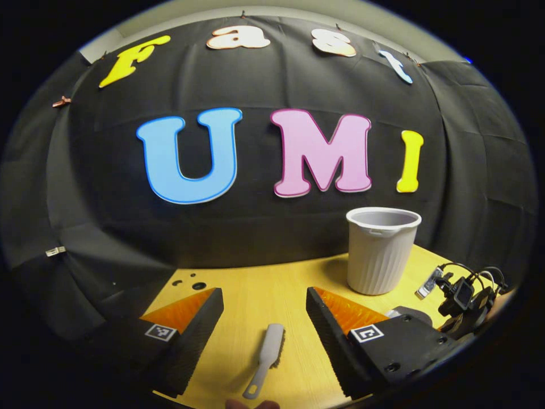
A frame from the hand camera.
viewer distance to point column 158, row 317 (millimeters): 72
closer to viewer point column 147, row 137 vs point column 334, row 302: point column 334, row 302
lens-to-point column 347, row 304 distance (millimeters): 97
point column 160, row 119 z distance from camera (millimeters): 296
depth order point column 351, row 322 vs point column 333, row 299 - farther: point column 333, row 299
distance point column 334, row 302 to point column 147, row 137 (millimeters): 445
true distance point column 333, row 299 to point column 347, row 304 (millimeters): 12
